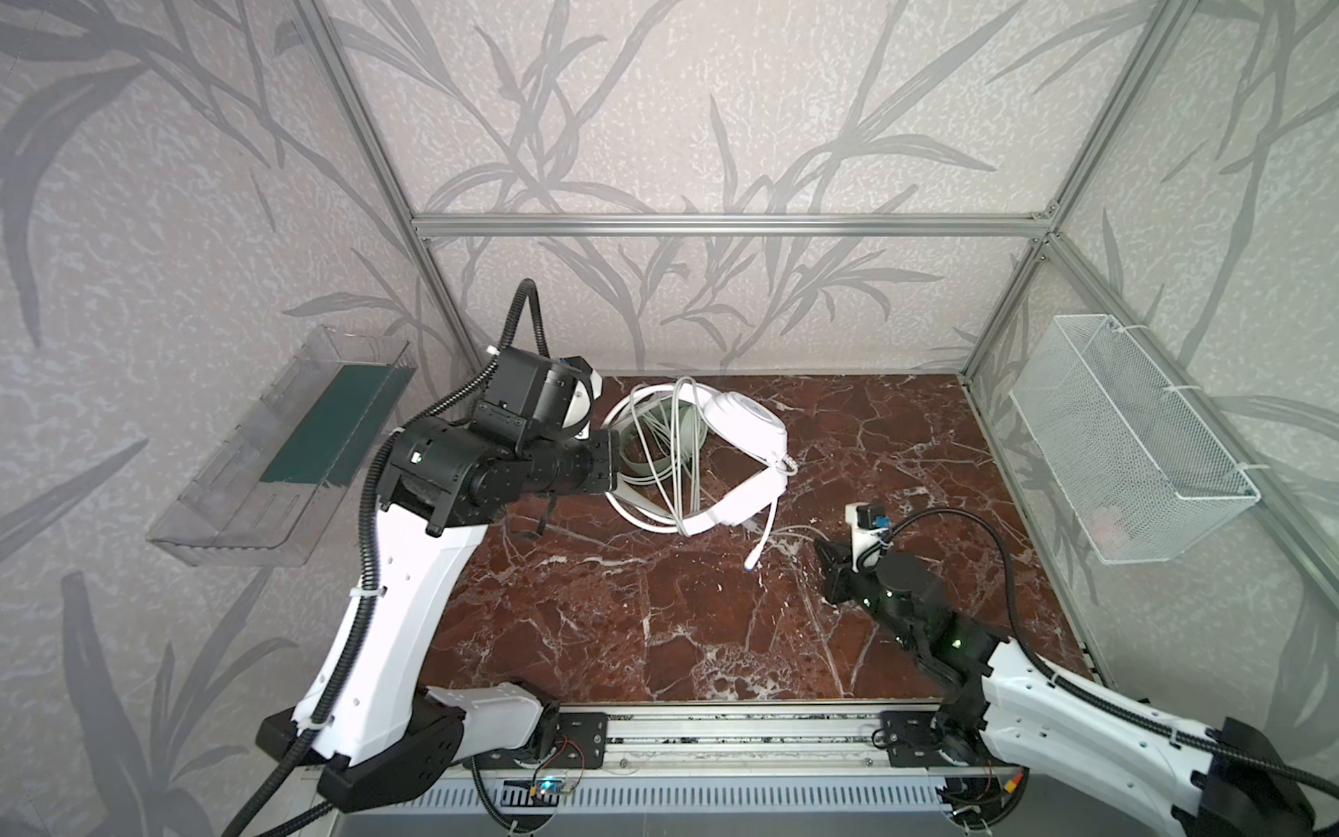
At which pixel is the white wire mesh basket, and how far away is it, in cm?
(1158, 496), 62.5 cm
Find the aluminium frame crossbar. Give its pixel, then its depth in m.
(1001, 224), 0.965 m
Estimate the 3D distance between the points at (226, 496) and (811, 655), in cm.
83.1
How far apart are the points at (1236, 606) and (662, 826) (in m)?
0.80
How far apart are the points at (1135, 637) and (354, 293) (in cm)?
136.9
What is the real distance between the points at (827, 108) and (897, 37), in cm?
12.9
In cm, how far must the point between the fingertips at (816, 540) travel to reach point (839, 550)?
7.4
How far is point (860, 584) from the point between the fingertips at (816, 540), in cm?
12.2
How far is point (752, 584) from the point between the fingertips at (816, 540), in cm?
16.8
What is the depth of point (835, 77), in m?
0.80
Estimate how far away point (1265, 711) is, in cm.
62.7
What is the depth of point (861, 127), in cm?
86.1
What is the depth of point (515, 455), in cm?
41.7
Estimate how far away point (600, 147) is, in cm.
87.8
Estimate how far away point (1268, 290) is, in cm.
62.4
